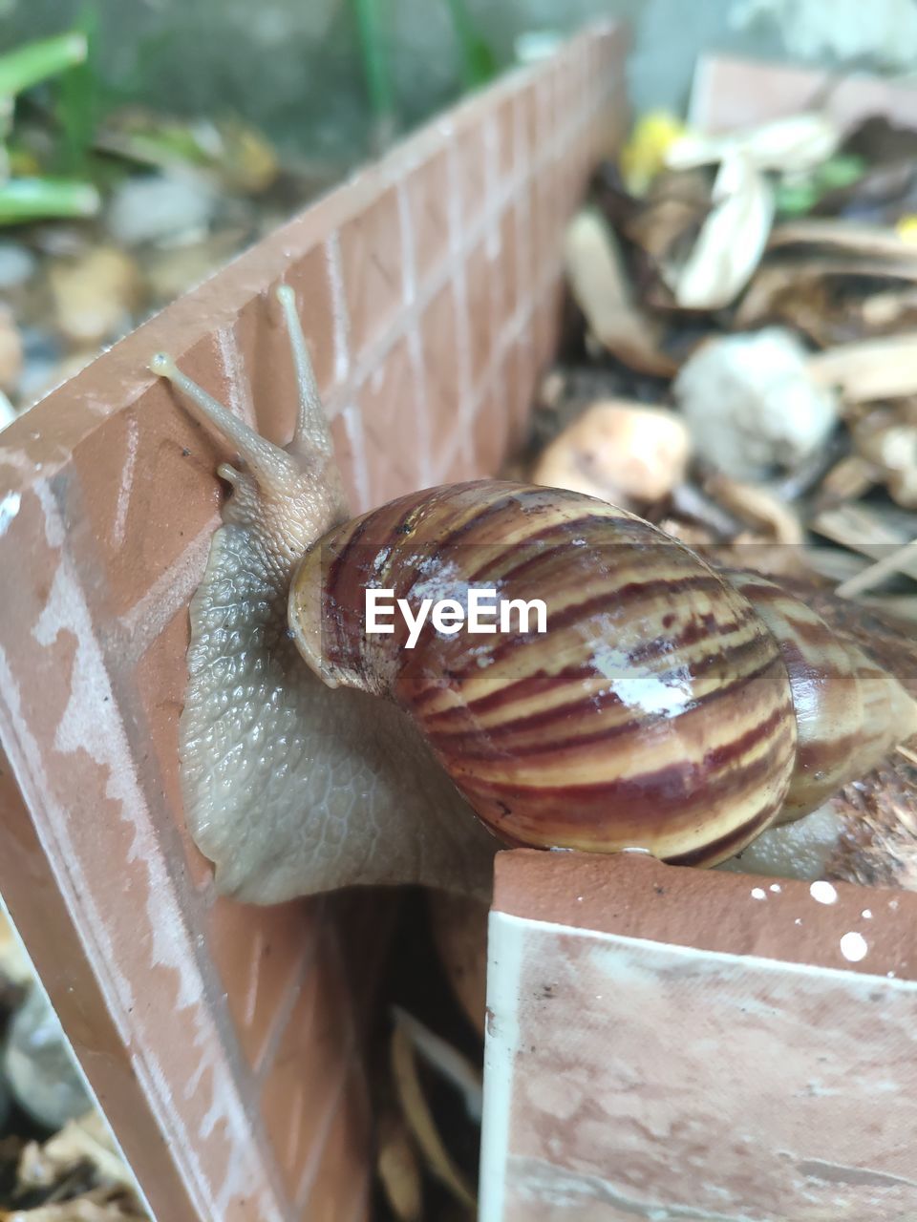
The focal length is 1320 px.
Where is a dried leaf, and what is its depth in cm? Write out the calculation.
Location: (424, 1118)
Opposite edges: (393, 1030), (468, 1209)
Apparent size = √((468 - 393)² + (1209 - 1030)²) = 194 px
True size ≈ 2.1 cm
Depth = focal length × true size / apparent size = 1320 × 2.1 / 194 = 14.3 cm
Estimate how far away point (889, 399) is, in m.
0.188
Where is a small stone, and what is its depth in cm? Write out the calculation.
Location: (755, 404)
Opposite edges: (685, 363), (823, 445)
Apparent size = √((823 - 685)² + (445 - 363)²) = 161 px
True size ≈ 2.3 cm
Depth = focal length × true size / apparent size = 1320 × 2.3 / 161 = 18.9 cm
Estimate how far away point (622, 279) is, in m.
0.218
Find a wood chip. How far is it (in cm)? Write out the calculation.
Location: (610, 296)
Opposite edges: (572, 221), (655, 375)
Apparent size = √((655 - 572)² + (375 - 221)²) = 175 px
True size ≈ 2.9 cm
Depth = focal length × true size / apparent size = 1320 × 2.9 / 175 = 21.9 cm
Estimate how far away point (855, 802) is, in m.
0.120
